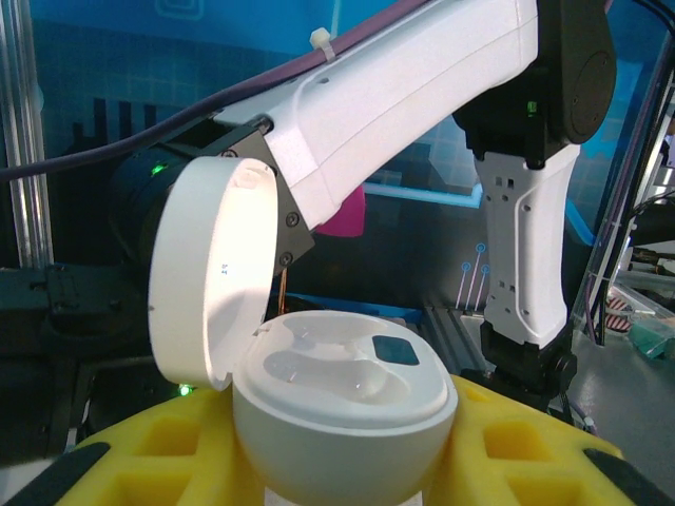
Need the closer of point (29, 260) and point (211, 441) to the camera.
Point (211, 441).
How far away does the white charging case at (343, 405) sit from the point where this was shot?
About 2.5 inches.
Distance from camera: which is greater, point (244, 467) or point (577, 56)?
Point (577, 56).
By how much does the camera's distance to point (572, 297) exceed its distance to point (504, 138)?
About 18.3 inches.
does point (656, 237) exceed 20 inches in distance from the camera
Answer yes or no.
Yes.
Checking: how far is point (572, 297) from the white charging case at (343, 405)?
About 32.7 inches.
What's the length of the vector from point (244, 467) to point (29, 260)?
About 33.9 inches.
